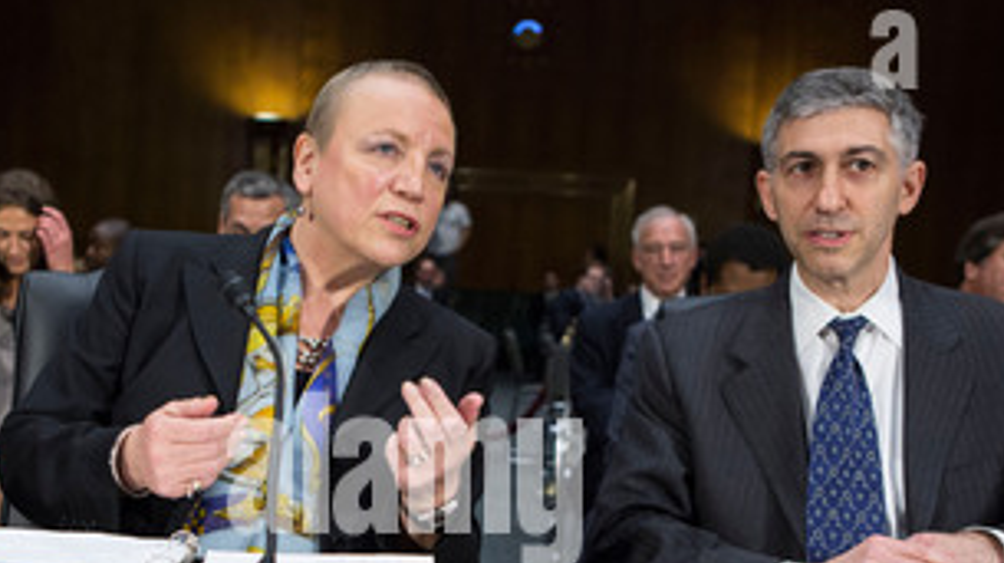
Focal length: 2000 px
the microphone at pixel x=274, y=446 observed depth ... 1.557 m
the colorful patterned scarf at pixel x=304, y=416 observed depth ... 2.083 m
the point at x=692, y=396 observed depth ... 2.104 m
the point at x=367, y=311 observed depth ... 2.138 m
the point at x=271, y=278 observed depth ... 2.141 m
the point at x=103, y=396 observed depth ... 2.121 m
